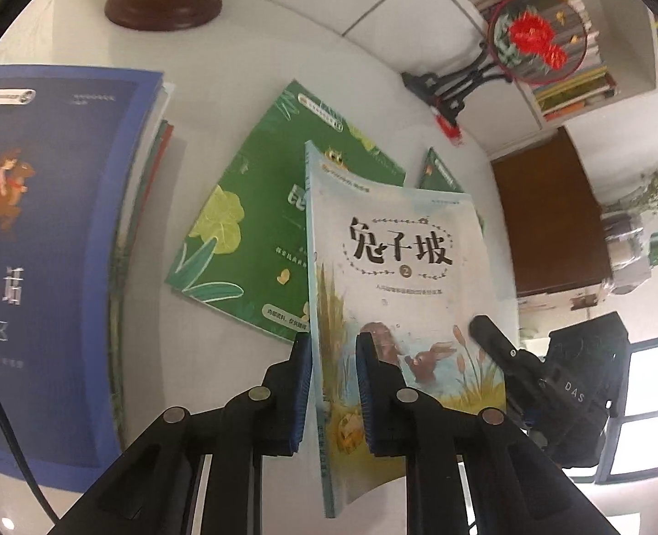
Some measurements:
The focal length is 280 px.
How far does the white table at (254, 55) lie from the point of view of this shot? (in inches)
About 8.5 inches from the camera.
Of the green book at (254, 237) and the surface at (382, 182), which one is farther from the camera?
The surface at (382, 182) is further.
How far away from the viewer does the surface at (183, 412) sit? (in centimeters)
Around 6.6 centimeters.
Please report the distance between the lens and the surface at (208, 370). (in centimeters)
15.2 centimeters or so.
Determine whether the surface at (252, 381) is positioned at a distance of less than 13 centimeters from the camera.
no
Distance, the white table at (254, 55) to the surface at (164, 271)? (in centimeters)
Just about 22.6 centimeters.
